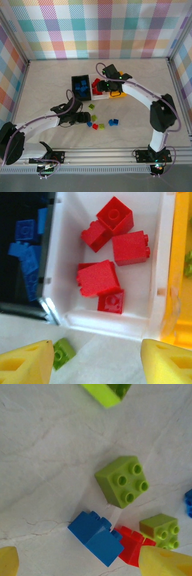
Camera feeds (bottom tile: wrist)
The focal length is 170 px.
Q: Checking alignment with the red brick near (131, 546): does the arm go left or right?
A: Right
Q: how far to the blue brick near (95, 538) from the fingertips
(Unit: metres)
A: 0.027 metres
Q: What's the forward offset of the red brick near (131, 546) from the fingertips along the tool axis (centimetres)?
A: 3.6 centimetres
